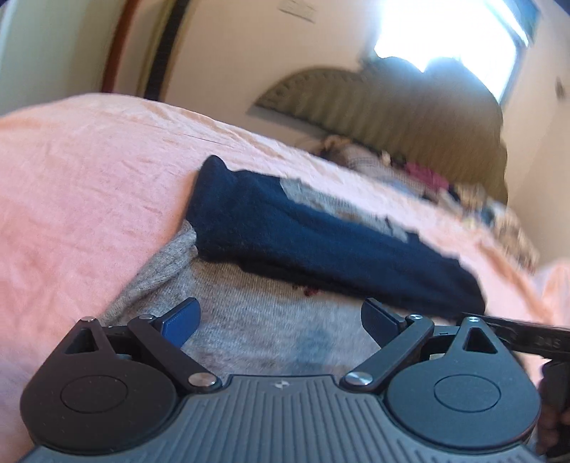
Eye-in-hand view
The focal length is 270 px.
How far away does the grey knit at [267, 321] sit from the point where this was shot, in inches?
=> 6.2 in.
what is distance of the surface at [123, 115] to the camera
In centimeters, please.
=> 35.4 cm.
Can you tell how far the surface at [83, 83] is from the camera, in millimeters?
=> 751 mm.
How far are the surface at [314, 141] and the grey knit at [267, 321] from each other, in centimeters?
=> 119.6 cm.
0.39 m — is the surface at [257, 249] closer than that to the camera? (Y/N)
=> Y.
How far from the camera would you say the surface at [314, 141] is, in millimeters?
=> 1223 mm.
